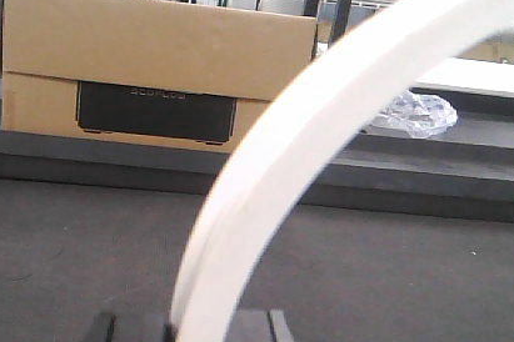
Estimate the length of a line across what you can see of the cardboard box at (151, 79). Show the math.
Actual size ≈ 20.7 cm
Edges: (144, 143), (160, 1)
Size in pixels = √((160 - 144)² + (143 - 1)²) = 143 px
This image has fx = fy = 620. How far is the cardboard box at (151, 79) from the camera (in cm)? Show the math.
Depth = focal length × actual size / size in pixels = 620 × 20.7 / 143 = 89.7 cm
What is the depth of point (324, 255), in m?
0.832
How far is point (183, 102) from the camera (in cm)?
91.2
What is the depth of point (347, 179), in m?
0.945
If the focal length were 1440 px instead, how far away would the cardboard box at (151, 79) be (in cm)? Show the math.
Depth = focal length × actual size / size in pixels = 1440 × 20.7 / 143 = 208.4 cm
